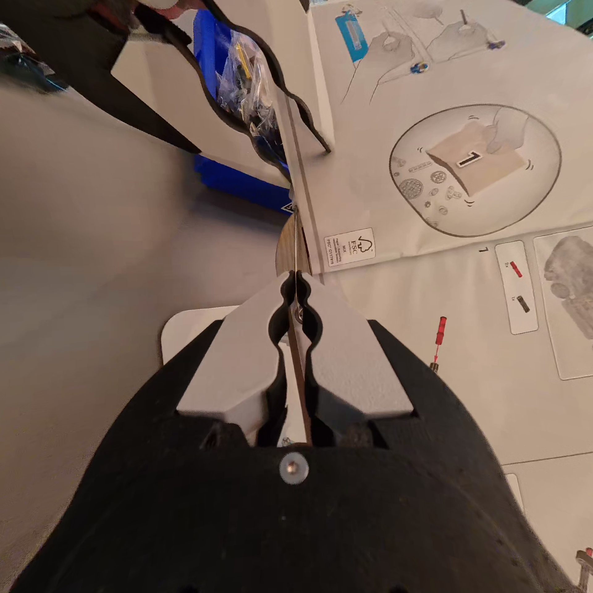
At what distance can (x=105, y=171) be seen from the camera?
9.36 inches

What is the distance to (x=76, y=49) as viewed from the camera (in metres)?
0.086

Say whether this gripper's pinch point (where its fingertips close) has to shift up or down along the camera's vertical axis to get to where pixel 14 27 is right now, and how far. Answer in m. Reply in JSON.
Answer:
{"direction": "up", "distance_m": 0.071}

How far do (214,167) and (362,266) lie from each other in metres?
0.211

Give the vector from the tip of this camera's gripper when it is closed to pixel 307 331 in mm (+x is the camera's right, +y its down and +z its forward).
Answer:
(4, 30, -45)

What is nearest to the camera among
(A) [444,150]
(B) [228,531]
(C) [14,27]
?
(B) [228,531]

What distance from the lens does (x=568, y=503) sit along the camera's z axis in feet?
0.470

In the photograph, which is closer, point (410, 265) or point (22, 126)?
point (410, 265)

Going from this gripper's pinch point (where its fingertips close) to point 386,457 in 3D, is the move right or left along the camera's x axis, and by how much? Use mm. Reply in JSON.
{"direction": "right", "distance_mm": 18}

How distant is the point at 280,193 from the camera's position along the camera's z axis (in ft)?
1.067

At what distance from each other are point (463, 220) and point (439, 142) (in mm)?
46

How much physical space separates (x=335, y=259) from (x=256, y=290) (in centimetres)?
20.5

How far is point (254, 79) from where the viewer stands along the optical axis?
0.903 ft

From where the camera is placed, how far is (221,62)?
1.079 ft

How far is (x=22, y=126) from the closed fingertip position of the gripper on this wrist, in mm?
261

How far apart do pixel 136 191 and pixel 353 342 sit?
278 millimetres

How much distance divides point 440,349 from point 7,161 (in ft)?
1.119

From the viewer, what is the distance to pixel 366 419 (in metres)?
0.063

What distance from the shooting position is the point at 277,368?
75 mm

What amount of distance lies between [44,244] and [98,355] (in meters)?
0.099

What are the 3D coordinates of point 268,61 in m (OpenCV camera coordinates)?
(-0.013, -0.107, 0.114)

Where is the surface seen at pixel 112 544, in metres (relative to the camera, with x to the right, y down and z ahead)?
(-0.030, 0.040, 0.040)

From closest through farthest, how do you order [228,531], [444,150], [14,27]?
[228,531], [14,27], [444,150]

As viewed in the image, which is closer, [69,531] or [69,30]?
[69,531]

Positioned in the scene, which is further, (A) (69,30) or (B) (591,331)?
(B) (591,331)

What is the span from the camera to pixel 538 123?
12.7cm

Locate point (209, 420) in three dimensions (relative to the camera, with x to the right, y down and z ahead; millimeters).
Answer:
(-22, 31, 62)
